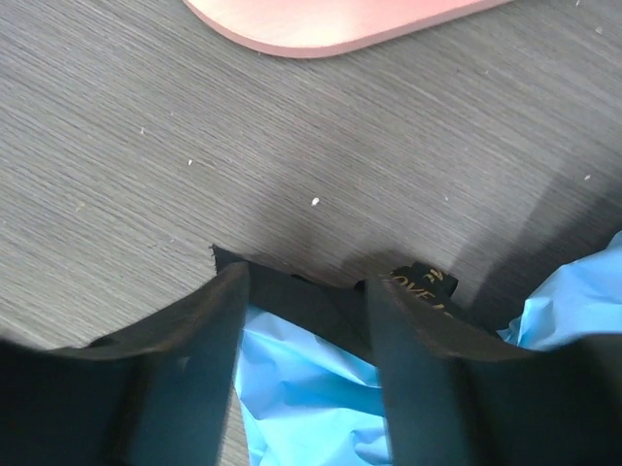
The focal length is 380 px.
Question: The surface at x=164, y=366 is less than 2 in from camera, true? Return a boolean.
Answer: false

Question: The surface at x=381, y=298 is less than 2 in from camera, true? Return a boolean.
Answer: false

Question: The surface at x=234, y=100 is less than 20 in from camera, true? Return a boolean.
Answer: true

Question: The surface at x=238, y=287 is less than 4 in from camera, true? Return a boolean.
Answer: false

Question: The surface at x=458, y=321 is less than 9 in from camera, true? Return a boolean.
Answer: true

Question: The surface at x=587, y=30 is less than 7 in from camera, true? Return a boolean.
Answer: false

